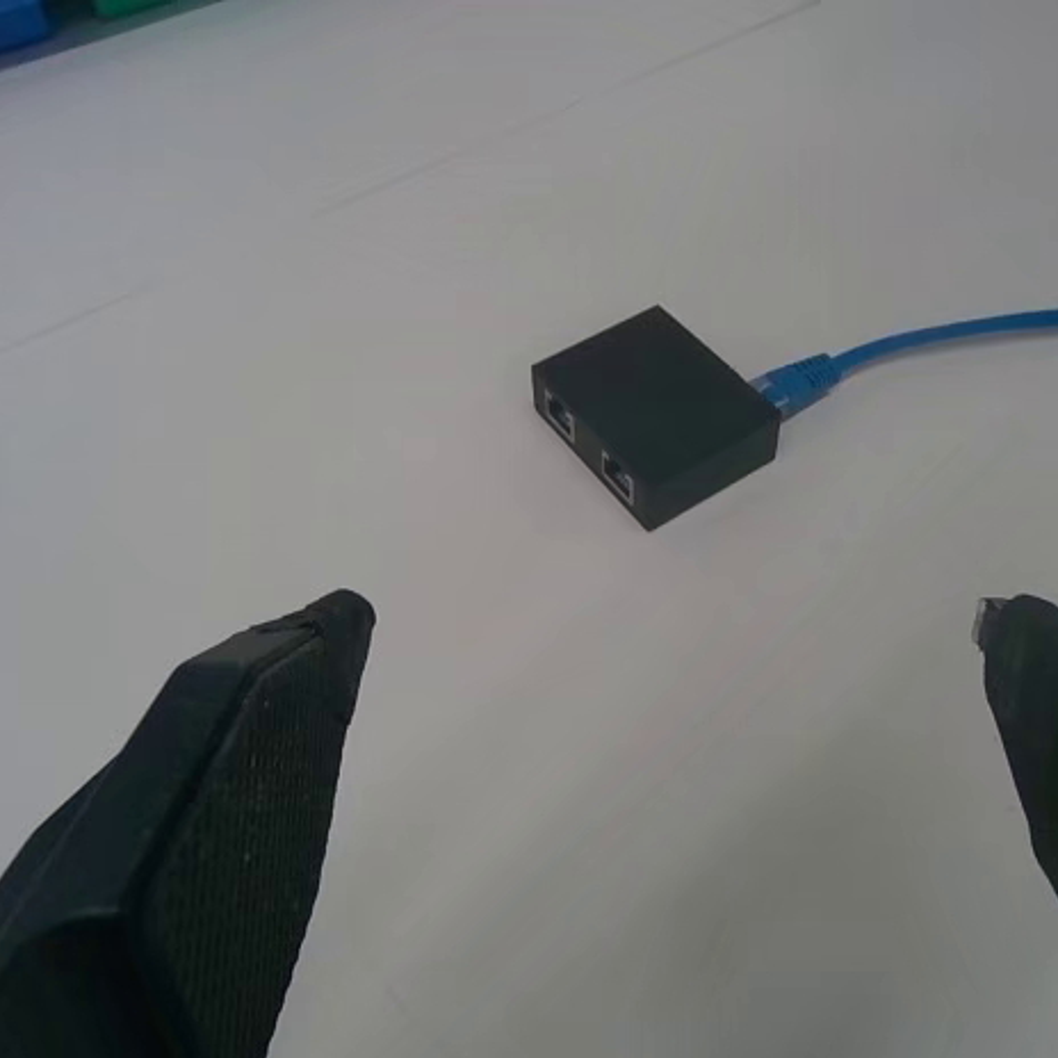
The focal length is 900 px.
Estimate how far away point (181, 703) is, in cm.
7.2
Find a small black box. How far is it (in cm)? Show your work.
Pixel: (664, 422)
Edge pixels: (592, 340), (727, 486)
Size in the image = √((727 - 592)² + (486 - 340)²) = 199 px
Real size ≈ 5.6 cm
Depth = focal length × real size / size in the image = 900 × 5.6 / 199 = 25.3 cm
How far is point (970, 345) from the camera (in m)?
0.284
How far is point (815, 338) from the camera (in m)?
0.287
